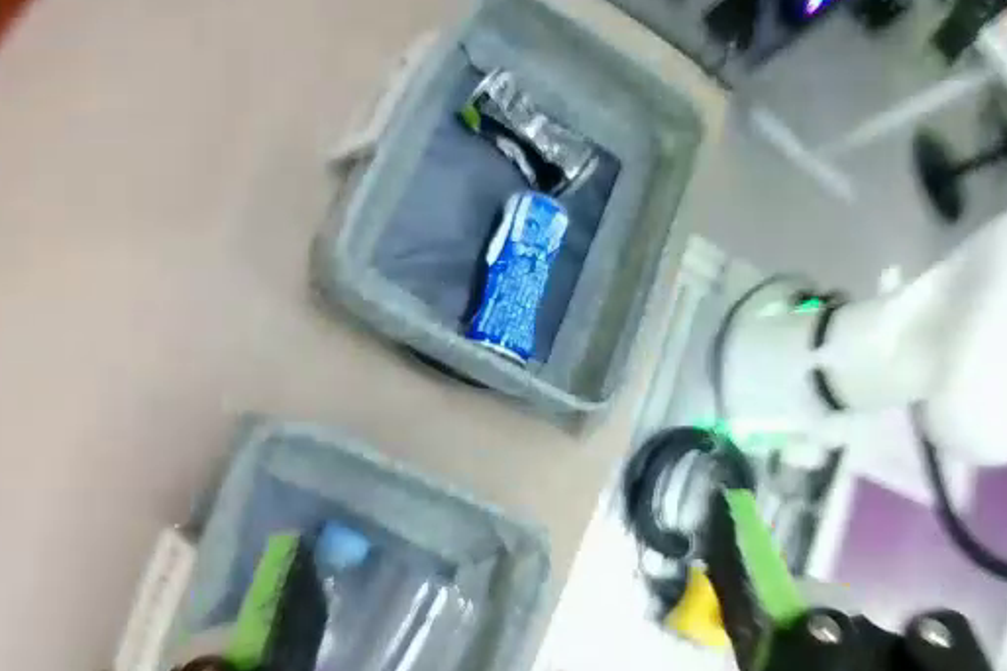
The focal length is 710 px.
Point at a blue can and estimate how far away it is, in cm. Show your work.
Position in the image: (527, 238)
Opposite edges: (488, 266), (547, 282)
Span in the image = √((547 - 488)² + (282 - 266)²) = 61 px
Physical span ≈ 4.5 cm
Distance from the camera = focal length · physical span / span in the image = 710 · 4.5 / 61 = 52.4 cm
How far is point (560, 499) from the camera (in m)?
0.552
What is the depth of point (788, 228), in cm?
184.3
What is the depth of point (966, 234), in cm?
221.1
